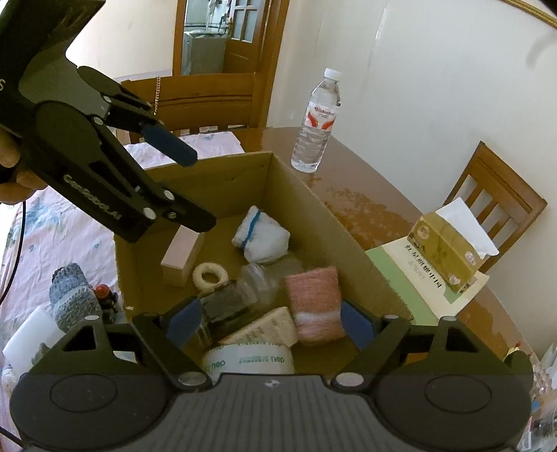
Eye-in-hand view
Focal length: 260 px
Q: Range to the tape roll near (248, 359)? Measure in centimetres. Just the number.
A: 18.1
Q: How far into the scene is the white packet near (270, 325), counting from the camera? Measure in centimetres. Just the number.
A: 25.1
Q: Is the pink block near (182, 256) nearer to the camera than the grey sock near (71, 295), or the other way round?
A: grey sock
Q: Estimate the true distance between the grey sock near (71, 295) and the pink block near (182, 256). Measure in centimetres. Just the number.
A: 13.5
Q: Judging from the image, how far is the tape roll near (248, 359) from pixel (469, 223)? Measure in centimetres. Just the number.
A: 41.8
